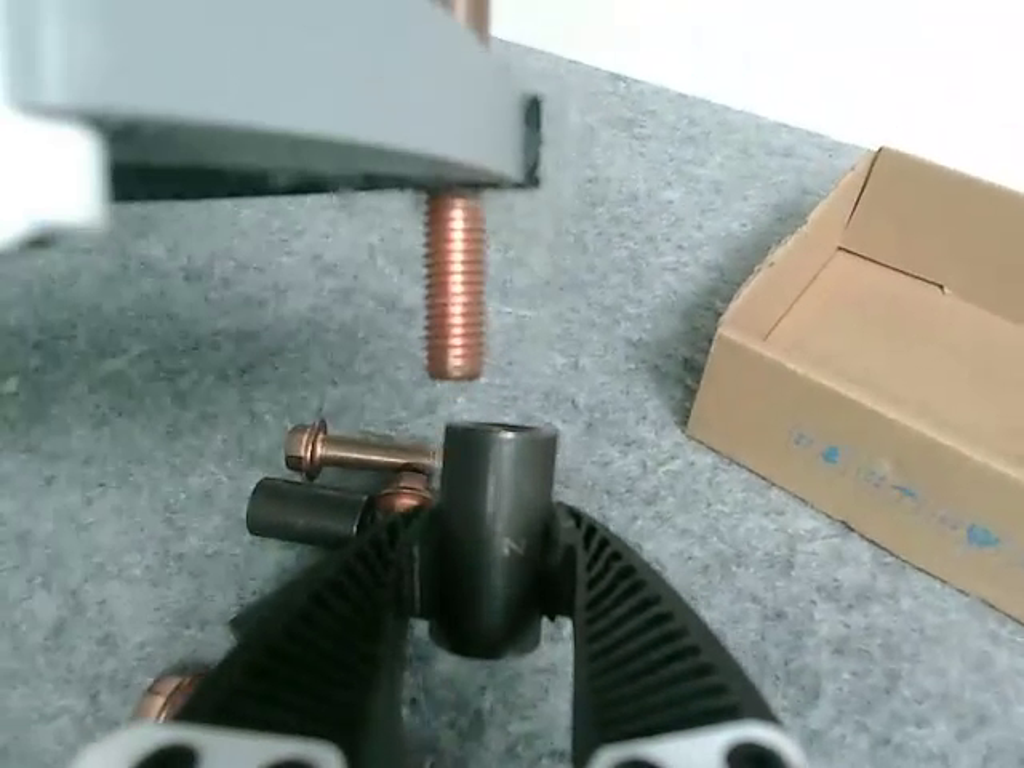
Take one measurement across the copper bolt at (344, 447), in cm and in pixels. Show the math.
Actual span ≈ 4.0 cm
Edge pixels: (284, 451), (414, 444)
Span in the image = sqrt((414 - 284)^2 + (451 - 444)^2) = 130 px
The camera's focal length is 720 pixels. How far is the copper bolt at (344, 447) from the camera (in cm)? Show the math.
Distance = focal length * actual span / span in the image = 720 * 4.0 / 130 = 22.2 cm
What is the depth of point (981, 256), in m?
0.304
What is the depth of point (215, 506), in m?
0.223
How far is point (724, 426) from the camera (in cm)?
23.9
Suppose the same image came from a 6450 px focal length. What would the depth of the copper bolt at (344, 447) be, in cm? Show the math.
Distance = focal length * actual span / span in the image = 6450 * 4.0 / 130 = 198.5 cm
